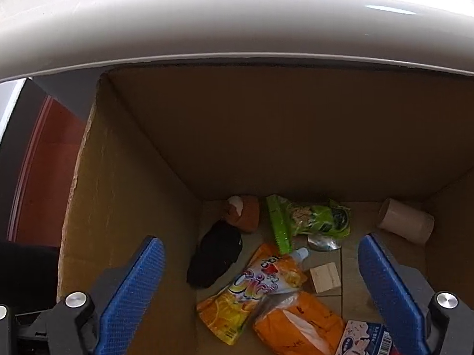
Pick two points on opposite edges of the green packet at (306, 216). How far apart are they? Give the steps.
Real span ≈ 10.5 cm
Endpoints: (272, 225), (346, 207)
Span in the image = √((346 − 272)² + (225 − 207)²) = 76 px
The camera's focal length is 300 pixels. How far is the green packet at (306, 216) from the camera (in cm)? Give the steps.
Depth = focal length × real span ÷ span in the image = 300 × 10.5 ÷ 76 = 41.4 cm
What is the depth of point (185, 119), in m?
0.22
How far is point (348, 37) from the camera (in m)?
0.12
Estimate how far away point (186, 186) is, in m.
0.36
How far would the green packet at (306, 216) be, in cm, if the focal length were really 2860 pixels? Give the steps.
Depth = focal length × real span ÷ span in the image = 2860 × 10.5 ÷ 76 = 395.1 cm
